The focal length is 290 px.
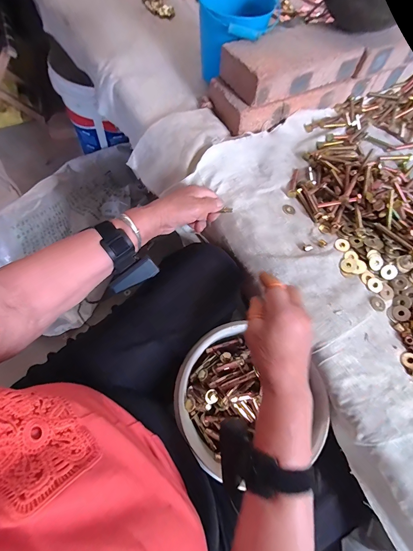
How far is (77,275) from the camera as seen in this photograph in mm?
356

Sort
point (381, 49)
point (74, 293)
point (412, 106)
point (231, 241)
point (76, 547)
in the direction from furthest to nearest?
point (412, 106) > point (381, 49) > point (231, 241) > point (74, 293) > point (76, 547)

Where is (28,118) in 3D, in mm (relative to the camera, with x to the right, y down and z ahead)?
(-719, -634, 1169)

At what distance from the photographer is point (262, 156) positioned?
508 mm

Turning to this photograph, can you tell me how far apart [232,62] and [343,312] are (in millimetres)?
441

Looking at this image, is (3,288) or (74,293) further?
(74,293)

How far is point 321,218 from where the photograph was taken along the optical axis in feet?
1.513

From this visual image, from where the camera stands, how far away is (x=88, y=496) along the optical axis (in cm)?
21.8

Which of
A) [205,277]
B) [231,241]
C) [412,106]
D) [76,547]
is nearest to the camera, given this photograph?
[76,547]

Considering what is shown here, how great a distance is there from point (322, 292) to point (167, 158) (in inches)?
13.11

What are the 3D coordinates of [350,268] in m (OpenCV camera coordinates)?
(0.214, -0.011, 0.431)

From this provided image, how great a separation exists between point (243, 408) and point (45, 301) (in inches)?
12.22

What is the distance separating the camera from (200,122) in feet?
1.660

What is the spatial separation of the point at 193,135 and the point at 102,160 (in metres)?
0.646

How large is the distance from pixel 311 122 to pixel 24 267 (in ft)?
1.785

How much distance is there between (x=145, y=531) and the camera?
0.227m

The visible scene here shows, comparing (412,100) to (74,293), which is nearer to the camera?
(74,293)

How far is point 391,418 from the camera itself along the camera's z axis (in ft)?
1.170

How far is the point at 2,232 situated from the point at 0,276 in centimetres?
54.2

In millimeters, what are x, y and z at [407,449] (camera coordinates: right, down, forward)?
(242, 209, 348)

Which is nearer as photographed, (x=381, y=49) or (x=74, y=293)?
(x=74, y=293)

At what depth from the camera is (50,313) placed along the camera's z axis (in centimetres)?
34.5

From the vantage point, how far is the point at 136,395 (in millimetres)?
416
